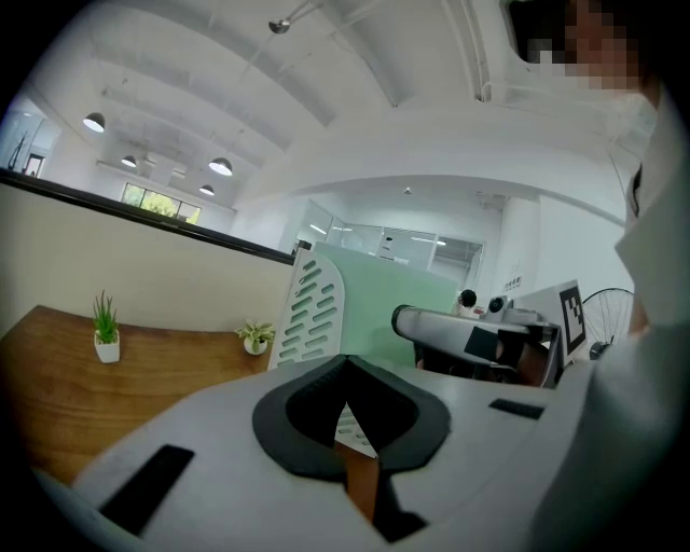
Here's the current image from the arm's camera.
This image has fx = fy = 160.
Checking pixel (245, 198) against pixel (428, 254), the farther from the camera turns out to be pixel (245, 198).
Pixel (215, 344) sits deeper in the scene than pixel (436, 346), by 9.9in.
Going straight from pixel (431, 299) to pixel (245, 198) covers 207.9in.
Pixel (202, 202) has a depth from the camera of 146.4in.
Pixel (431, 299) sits 8.0in from the camera.
